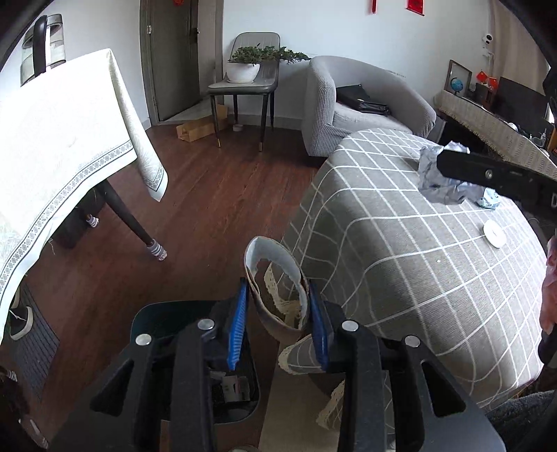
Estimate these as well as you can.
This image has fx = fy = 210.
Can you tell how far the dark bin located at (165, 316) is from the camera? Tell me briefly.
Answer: About 36.6 centimeters.
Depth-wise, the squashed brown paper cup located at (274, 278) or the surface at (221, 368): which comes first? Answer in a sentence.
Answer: The surface at (221, 368) is nearer the lens.
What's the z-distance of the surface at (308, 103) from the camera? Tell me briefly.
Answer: Roughly 100.9 centimeters.
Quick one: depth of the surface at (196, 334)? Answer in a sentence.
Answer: The camera is 6.9 centimeters from the surface at (196, 334).
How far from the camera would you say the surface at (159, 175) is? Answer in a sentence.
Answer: I'd estimate 48.5 centimeters.
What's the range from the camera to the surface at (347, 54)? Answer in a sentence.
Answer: It's roughly 107.7 centimeters from the lens.
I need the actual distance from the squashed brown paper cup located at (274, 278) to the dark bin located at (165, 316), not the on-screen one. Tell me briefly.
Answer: Roughly 24.5 centimeters.
